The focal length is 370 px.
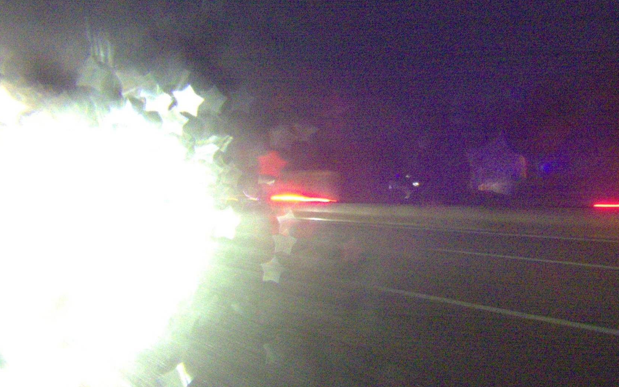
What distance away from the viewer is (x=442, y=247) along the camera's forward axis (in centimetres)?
891

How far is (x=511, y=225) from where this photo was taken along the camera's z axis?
12.1 m

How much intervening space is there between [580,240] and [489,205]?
9.55 feet

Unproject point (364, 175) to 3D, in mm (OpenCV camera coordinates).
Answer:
(6966, -2181, 47359)

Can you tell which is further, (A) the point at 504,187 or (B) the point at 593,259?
(A) the point at 504,187

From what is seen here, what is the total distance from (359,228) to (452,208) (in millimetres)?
3386

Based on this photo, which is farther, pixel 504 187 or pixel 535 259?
pixel 504 187

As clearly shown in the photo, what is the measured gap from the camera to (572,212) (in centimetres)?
1117

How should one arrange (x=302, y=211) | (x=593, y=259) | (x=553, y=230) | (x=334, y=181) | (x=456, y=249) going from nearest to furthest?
(x=593, y=259) < (x=456, y=249) < (x=553, y=230) < (x=302, y=211) < (x=334, y=181)

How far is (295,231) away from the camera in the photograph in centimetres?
1261

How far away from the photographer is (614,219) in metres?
10.6

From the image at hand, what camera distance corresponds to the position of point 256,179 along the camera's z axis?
146 ft

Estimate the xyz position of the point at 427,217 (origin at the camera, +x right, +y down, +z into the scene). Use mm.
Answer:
(4370, 877, 13903)

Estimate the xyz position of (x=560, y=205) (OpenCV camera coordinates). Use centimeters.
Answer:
(912, 44, 1367)

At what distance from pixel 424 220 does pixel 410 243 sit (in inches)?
179

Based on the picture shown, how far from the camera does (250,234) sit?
39.8 feet

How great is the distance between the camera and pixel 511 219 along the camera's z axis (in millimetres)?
12138

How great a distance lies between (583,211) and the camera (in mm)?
11019

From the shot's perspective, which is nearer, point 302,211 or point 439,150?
point 302,211

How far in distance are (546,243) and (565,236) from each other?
192cm

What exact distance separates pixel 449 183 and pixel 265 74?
42152 mm

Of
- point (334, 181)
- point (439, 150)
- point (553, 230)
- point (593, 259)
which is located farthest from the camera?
point (439, 150)

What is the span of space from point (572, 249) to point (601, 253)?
1.73ft
